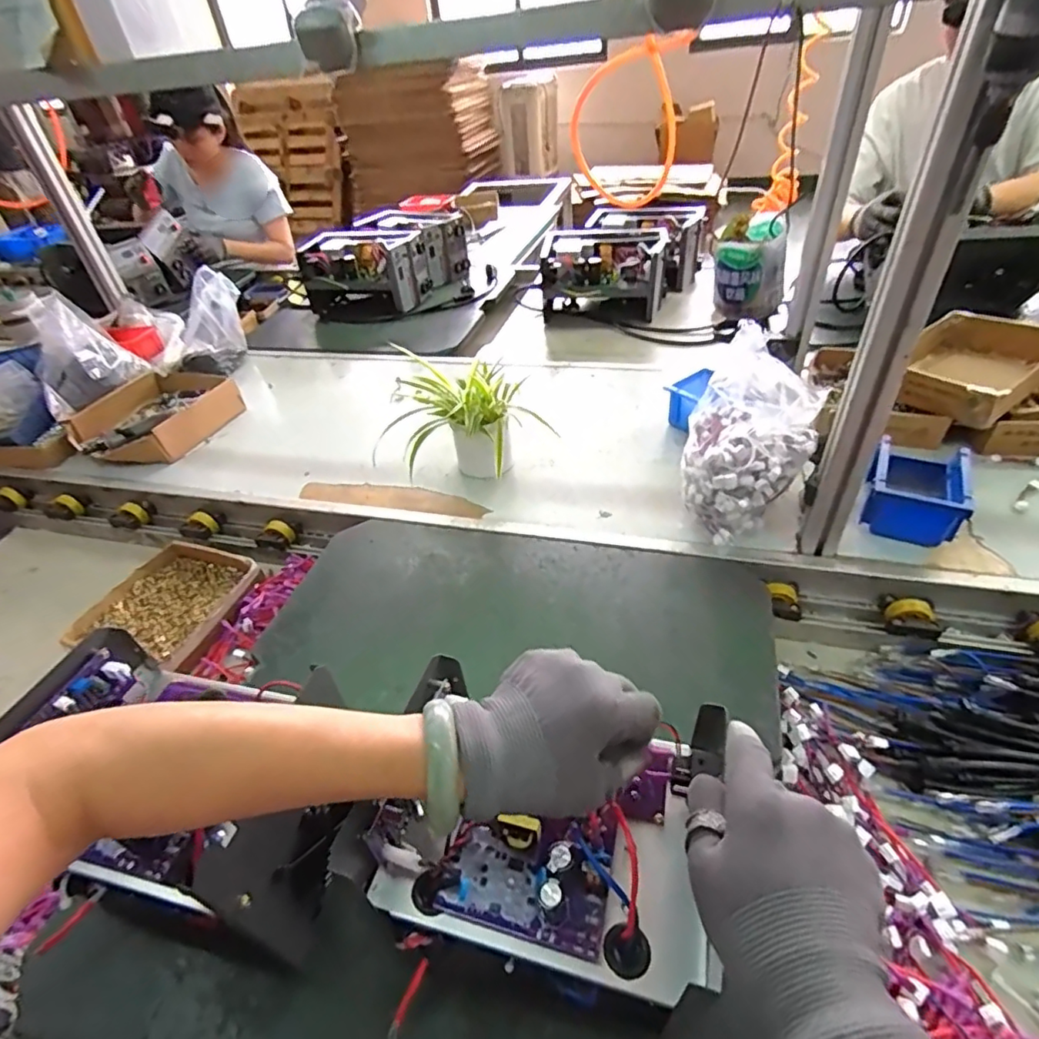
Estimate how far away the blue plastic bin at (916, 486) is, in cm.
72.7
